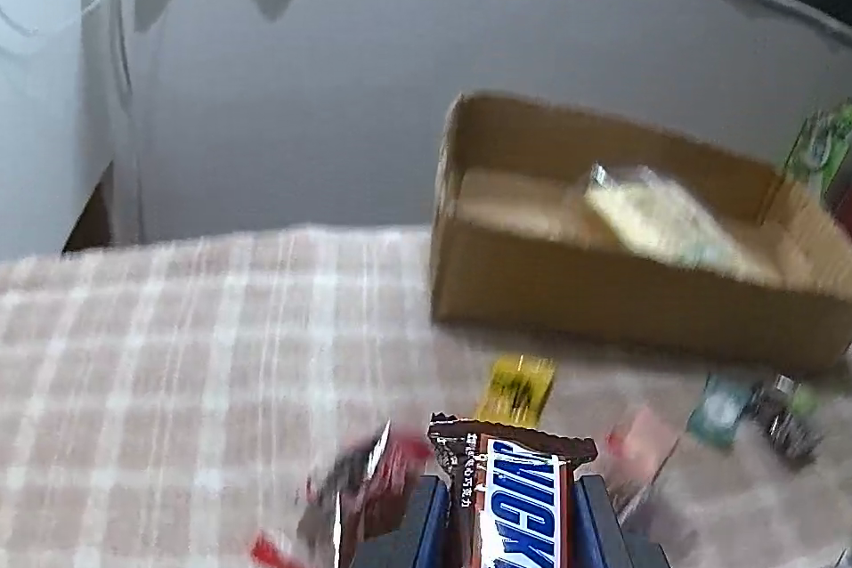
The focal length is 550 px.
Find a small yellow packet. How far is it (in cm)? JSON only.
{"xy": [517, 391], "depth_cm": 24.1}
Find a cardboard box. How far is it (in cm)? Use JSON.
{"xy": [522, 255], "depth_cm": 23.7}
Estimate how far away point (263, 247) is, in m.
0.28
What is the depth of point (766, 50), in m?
0.71
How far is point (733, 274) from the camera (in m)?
0.24
